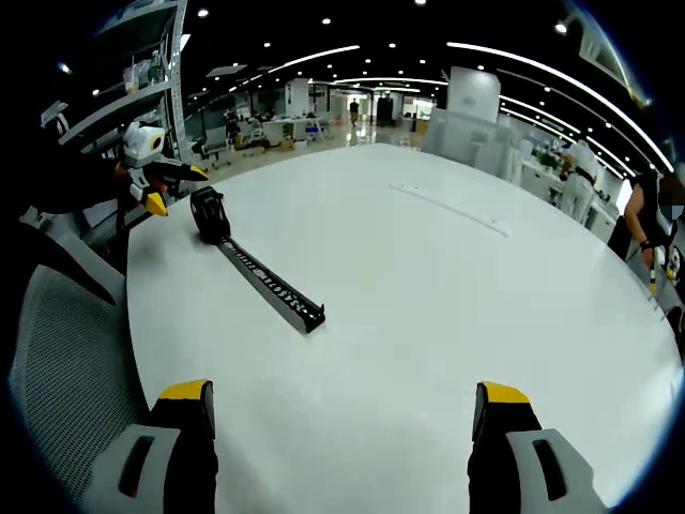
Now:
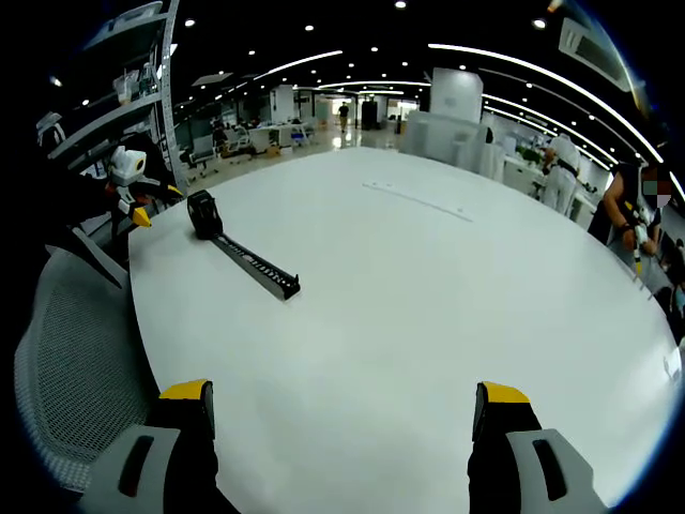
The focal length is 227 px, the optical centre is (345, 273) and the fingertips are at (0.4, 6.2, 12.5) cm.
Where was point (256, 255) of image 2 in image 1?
[265, 266]
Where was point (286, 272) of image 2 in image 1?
[294, 288]
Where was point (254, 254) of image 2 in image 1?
[263, 265]
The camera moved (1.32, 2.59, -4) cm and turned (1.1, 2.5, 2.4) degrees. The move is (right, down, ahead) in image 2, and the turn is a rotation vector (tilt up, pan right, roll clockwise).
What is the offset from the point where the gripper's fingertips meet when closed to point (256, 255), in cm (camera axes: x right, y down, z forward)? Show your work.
Same point in image 1: (265, 266)
Lens distortion: small
Corrected for the turn = (265, 266) rotated by (-1.1, -2.5, -2.4) degrees = (254, 274)
Shift in y = 274 - 255 = 19 px
Pixels from centre = 274 - 273 = 1 px
Depth = (focal length · move down - pixels from centre · move ahead) / shift = (227 · 2.59 - 1 · (-4)) / 19 = (587.93 - (-4)) / 19 = 591.93 / 19 = 31.2 cm
Right of the camera ≈ -12.9 cm
Down from the camera ≈ -2.6 cm
From the fingertips = (right, down, depth) - fingertips = (-12.9, -2.6, 31.2) - (0.4, 6.2, 12.5) = (-13.3, -8.8, 18.7) cm
Between the fingers? no
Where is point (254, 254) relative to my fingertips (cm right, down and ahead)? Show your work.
Same point in image 1: (263, 265)
Lens distortion: small
Corrected for the turn = (263, 265) rotated by (-1.1, -2.5, -2.4) degrees = (251, 273)
Shift in y = 273 - 254 = 19 px
Pixels from centre = 273 - 273 = 0 px
Depth = (focal length · move down - pixels from centre · move ahead) / shift = (227 · 2.59 - 0 · (-4)) / 19 = (587.93 - 0) / 19 = 587.93 / 19 = 30.9 cm
Right of the camera ≈ -13.1 cm
Down from the camera ≈ -2.7 cm
From the fingertips = (right, down, depth) - fingertips = (-13.1, -2.7, 30.9) - (0.4, 6.2, 12.5) = (-13.5, -8.9, 18.4) cm
Between the fingers? no
